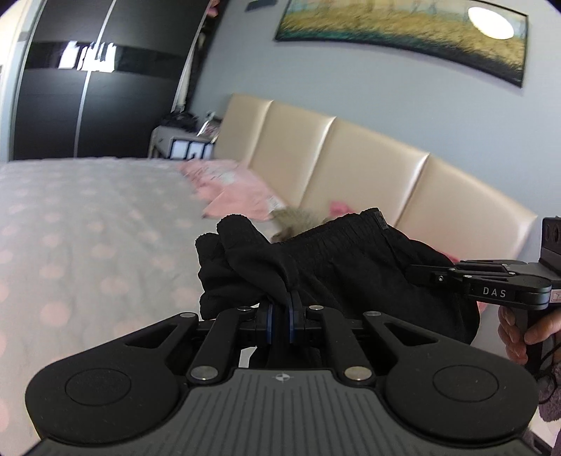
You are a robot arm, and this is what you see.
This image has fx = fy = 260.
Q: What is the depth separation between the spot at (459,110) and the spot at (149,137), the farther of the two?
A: 1346 mm
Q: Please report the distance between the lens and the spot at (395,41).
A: 854 mm
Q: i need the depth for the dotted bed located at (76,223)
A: 670 mm
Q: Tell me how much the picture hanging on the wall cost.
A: I can't tell what the picture cost from this photo.
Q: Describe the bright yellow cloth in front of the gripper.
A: The cloth in front of the gripper is black, not bright yellow.
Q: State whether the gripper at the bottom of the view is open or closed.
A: The gripper looks closed, with its two fingers close together around part of the cloth.
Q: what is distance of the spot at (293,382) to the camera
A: 58 mm
